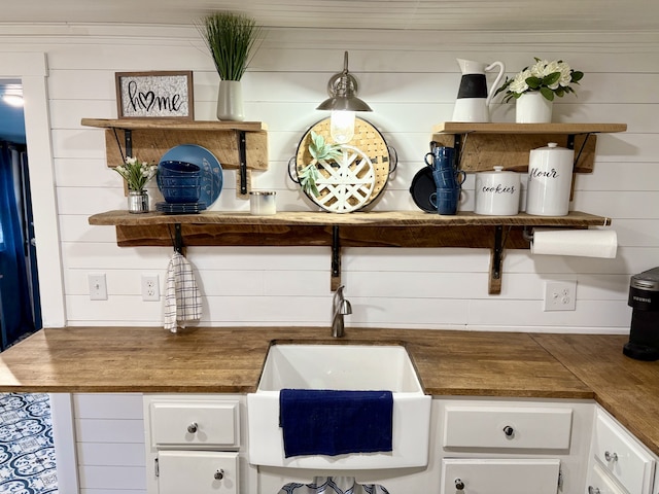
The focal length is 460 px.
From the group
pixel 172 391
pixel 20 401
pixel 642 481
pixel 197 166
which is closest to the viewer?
pixel 642 481

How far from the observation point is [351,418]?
1.38 metres

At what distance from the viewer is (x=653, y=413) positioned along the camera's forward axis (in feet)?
4.12

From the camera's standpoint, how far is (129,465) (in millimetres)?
2004

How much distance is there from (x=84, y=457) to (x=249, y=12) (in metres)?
1.94

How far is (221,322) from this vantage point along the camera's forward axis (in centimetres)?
193

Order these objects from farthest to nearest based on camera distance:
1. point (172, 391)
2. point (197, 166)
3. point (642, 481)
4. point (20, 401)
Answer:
point (20, 401)
point (197, 166)
point (172, 391)
point (642, 481)

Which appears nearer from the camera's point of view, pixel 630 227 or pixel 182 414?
pixel 182 414

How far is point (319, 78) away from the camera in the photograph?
1.79 m

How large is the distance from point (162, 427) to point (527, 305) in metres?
1.46

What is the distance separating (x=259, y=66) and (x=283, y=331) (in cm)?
105

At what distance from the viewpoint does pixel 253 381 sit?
4.70 feet

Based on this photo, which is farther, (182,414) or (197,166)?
(197,166)

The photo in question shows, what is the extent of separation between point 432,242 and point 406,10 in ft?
2.82

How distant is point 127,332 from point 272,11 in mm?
1339

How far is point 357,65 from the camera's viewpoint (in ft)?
5.85

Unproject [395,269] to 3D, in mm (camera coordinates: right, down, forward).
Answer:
(275, 92, 1901)

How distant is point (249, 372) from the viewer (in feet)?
4.91

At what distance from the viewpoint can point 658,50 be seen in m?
1.75

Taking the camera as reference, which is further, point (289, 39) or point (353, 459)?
point (289, 39)

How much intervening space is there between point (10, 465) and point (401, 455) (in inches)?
92.7

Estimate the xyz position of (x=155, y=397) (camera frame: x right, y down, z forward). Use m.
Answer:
(-0.53, 0.46, 1.41)

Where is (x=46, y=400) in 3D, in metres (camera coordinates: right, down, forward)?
(-2.06, 1.12, 3.34)
